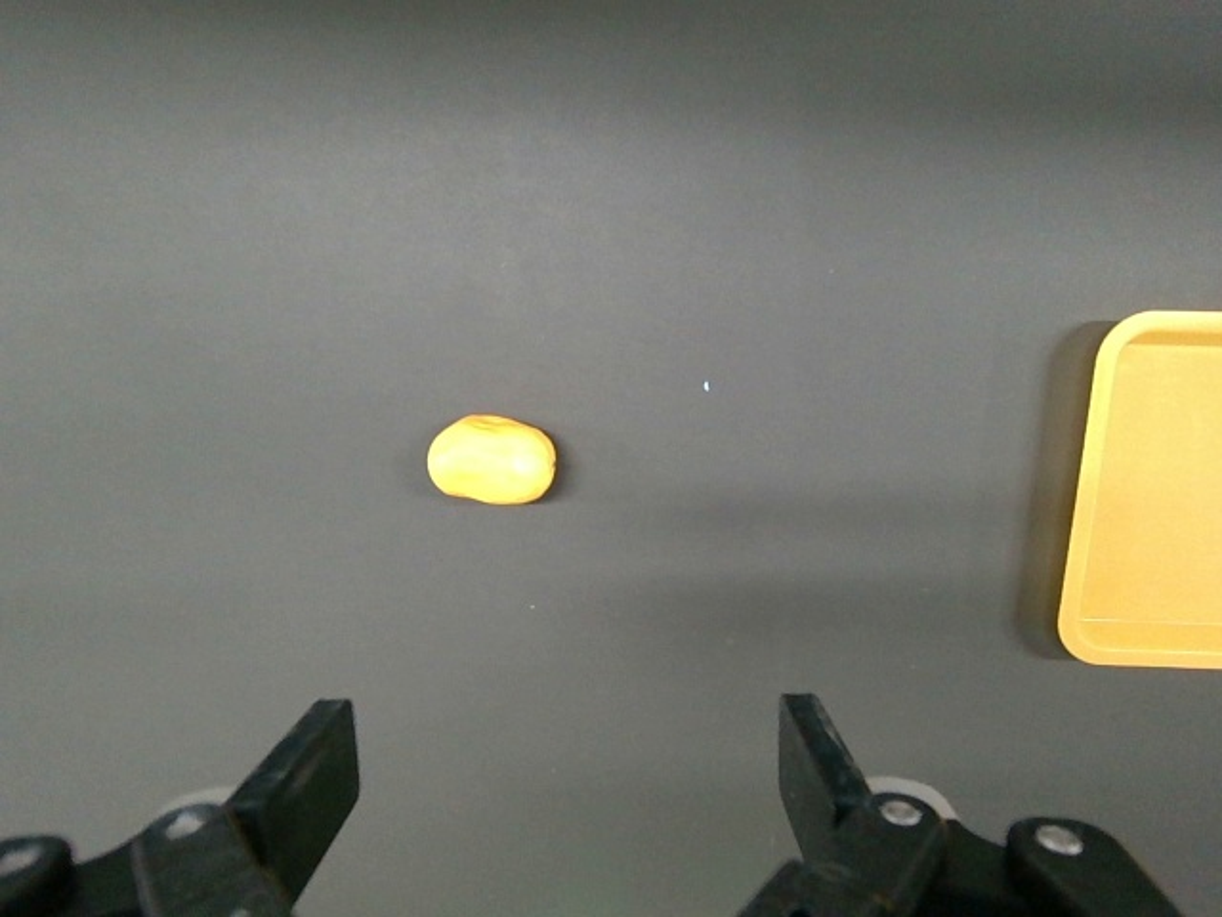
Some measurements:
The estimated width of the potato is 2.5 inches.
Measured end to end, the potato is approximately 3.6 inches.
